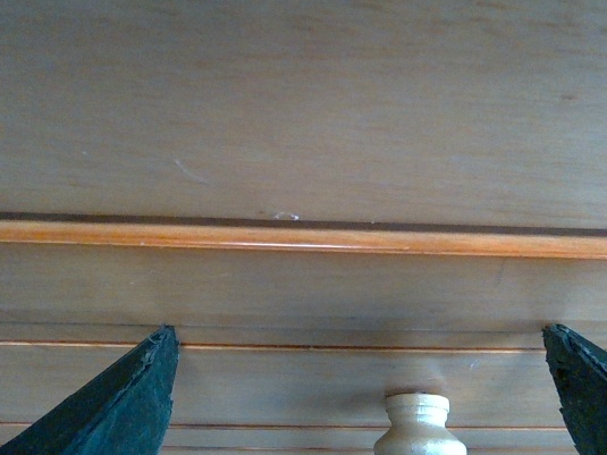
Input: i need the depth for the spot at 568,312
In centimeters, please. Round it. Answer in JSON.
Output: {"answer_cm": 9}
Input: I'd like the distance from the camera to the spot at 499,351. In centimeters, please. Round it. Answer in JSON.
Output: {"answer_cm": 11}
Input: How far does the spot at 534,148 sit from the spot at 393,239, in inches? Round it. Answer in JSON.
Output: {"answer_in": 1}
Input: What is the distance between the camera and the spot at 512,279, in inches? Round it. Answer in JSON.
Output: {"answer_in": 3}
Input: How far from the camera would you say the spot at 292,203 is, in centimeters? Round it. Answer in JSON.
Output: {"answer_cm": 7}
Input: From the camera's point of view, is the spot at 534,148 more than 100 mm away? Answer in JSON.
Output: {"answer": false}
